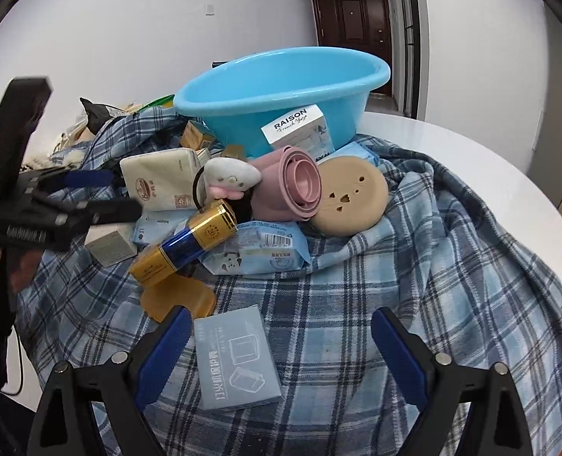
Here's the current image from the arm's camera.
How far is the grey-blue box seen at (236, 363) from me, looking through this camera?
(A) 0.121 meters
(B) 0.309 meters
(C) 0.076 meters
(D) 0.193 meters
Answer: (A) 0.121 meters
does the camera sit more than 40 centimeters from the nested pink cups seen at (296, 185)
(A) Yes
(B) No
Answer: (B) No
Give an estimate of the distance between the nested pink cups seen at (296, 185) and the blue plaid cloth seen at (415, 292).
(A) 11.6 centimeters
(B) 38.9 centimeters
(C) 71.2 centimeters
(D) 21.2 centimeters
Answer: (A) 11.6 centimeters
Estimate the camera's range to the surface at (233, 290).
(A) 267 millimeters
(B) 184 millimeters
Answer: (B) 184 millimeters
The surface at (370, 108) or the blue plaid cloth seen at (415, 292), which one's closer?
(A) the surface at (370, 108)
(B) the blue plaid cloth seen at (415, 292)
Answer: (B) the blue plaid cloth seen at (415, 292)
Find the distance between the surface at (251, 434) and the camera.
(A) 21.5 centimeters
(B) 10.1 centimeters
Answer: (B) 10.1 centimeters
